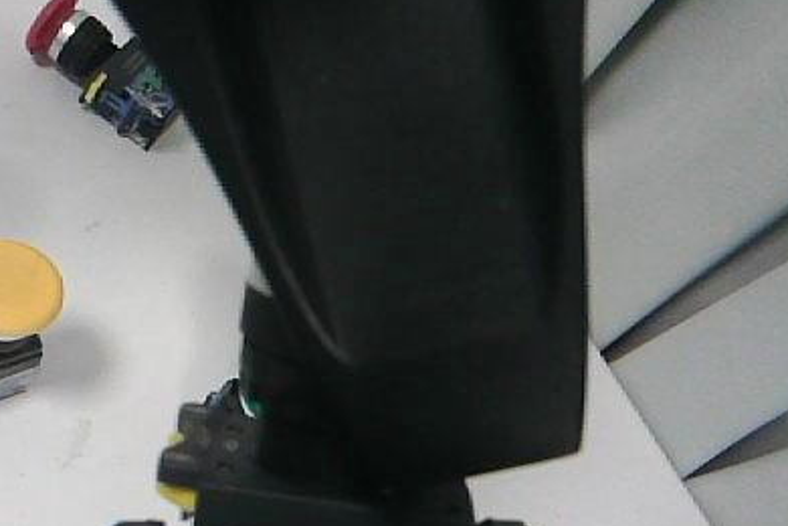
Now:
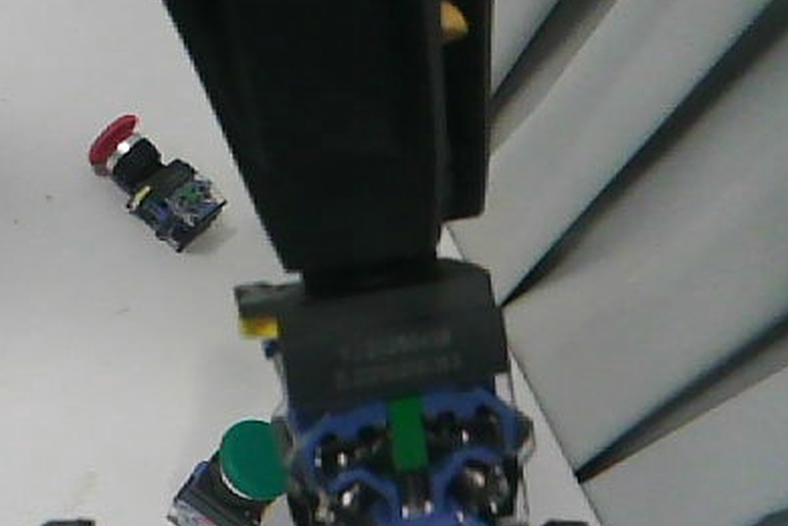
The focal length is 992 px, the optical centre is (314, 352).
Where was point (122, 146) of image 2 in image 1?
[65, 28]
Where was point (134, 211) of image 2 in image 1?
[89, 105]
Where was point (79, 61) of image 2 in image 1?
out of view
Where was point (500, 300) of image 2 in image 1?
hidden
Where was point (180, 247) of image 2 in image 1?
[148, 145]
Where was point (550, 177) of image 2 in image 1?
hidden
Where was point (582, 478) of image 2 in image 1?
[613, 357]
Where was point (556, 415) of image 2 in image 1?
hidden
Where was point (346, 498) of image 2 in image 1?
moved
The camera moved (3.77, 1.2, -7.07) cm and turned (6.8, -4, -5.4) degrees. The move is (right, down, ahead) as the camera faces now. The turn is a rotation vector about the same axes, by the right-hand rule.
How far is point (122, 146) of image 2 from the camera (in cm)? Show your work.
Match in image 1: (65, 28)
Lens distortion: small
With the camera's turn undone = (65, 28) rotated by (-6.8, 4, 5.4) degrees = (169, 140)
Shift in x = 169 - 122 = 47 px
Pixels from centre = 169 - 314 = -145 px
Depth = (focal length · move right - pixels from centre · move ahead) / shift = (992 · 3.77 - (-145) · (-7.07)) / 47 = (3739.84 - 1025.15) / 47 = 2714.69 / 47 = 57.8 cm
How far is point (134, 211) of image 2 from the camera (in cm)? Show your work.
Match in image 1: (89, 105)
Lens distortion: small
With the camera's turn undone = (89, 105) rotated by (-6.8, 4, 5.4) degrees = (183, 213)
Shift in x = 183 - 134 = 49 px
Pixels from centre = 183 - 314 = -131 px
Depth = (focal length · move right - pixels from centre · move ahead) / shift = (992 · 3.77 - (-131) · (-7.07)) / 49 = (3739.84 - 926.17) / 49 = 2813.67 / 49 = 57.4 cm
